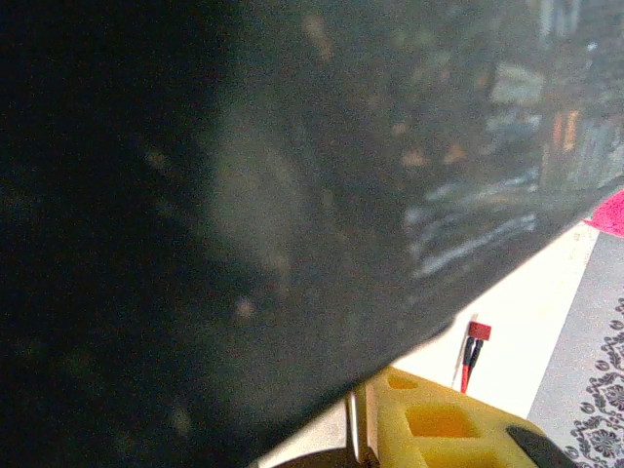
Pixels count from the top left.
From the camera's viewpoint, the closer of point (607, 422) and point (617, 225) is point (617, 225).
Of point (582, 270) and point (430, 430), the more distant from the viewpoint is point (582, 270).
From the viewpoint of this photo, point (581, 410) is 0.49 metres away.
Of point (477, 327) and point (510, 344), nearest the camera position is point (477, 327).
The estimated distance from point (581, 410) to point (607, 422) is 0.03 metres.
